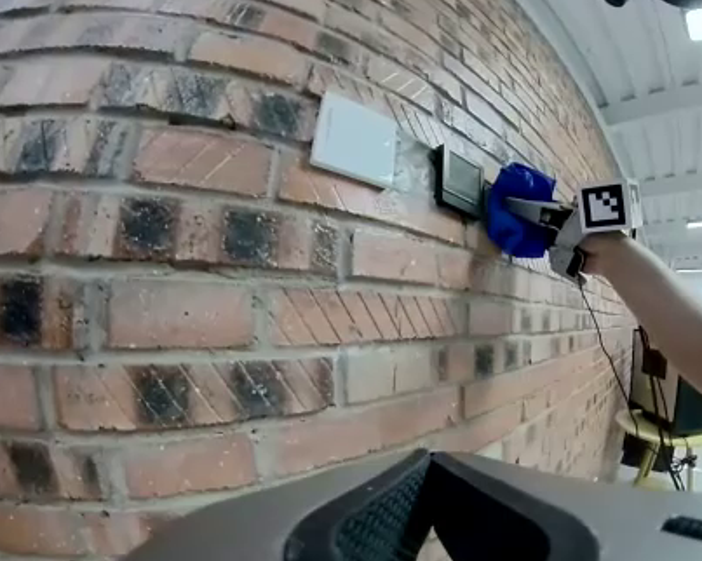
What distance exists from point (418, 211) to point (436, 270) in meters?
0.077

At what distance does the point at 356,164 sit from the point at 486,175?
25.1cm

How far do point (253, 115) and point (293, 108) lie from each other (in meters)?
0.042

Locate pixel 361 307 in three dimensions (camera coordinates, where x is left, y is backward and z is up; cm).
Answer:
(-1.0, -26.9, -2.7)

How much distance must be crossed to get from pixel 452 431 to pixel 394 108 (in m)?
0.443

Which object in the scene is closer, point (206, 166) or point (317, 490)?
point (317, 490)

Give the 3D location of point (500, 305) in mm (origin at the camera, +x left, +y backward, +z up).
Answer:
(-242, -380, -37)

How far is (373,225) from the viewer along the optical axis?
0.934ft

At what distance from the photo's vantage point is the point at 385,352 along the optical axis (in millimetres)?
275

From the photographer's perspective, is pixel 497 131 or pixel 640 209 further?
pixel 497 131

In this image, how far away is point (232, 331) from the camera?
21.5 centimetres

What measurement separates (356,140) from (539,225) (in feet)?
0.909

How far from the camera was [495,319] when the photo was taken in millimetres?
371

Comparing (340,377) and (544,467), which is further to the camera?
(544,467)

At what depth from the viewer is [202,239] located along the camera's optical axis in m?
0.214

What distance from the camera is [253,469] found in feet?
0.662

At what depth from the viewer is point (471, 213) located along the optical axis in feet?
1.126

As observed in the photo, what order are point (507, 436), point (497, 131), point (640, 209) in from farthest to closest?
point (497, 131) > point (507, 436) > point (640, 209)

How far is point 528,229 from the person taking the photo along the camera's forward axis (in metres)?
0.335

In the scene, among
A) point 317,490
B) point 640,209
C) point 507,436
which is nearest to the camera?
point 317,490

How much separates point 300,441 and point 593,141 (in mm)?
1611

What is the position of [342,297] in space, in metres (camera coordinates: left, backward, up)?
(0.009, -0.260, -0.016)

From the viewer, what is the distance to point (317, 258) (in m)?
0.254
